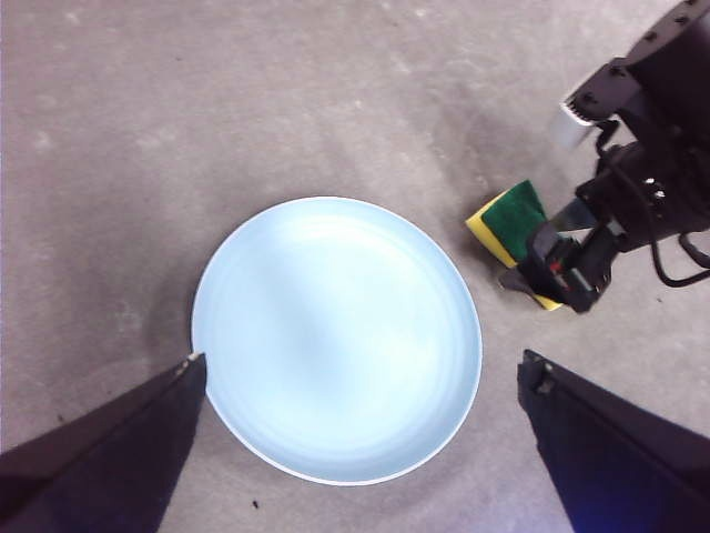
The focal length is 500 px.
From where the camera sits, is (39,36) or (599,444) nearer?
(599,444)

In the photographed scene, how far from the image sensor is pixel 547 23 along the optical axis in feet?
2.009

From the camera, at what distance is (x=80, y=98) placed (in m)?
0.390

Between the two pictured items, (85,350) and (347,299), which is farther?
(347,299)

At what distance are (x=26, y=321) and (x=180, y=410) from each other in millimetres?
277

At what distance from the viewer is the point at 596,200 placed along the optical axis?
0.342 m

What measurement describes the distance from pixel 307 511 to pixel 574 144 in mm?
279

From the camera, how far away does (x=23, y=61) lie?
1.277ft

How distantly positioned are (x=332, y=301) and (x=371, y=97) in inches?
8.55

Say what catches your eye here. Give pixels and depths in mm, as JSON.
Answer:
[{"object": "plate", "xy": [337, 341], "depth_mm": 360}]

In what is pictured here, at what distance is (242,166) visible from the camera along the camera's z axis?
1.331ft

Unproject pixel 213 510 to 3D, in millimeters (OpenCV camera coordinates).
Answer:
(-20, 32, 66)

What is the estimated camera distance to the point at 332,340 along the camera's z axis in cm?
35.9

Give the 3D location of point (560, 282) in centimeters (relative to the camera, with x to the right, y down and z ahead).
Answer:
(13.5, 1.0, 34.6)

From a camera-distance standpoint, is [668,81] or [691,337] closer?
[668,81]

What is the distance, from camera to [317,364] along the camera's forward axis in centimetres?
34.8

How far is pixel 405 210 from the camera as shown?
433mm

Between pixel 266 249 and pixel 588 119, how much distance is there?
227mm
